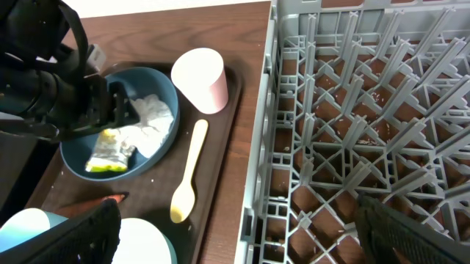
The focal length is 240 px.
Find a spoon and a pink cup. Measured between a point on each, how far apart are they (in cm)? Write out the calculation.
Spoon: pixel (183, 199), depth ≈ 33.4 cm
Pink cup: pixel (198, 72), depth ≈ 35.4 cm
Gap across the image ≈ 18.3 cm
Depth gap = 35.4 − 33.4 = 2.0 cm
Total distance = √(gap across the image² + depth gap²) = √(18.3² + 2.0²) = 18.4 cm
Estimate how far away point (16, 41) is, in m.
0.213
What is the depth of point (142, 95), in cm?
43.6
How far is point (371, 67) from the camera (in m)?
0.366
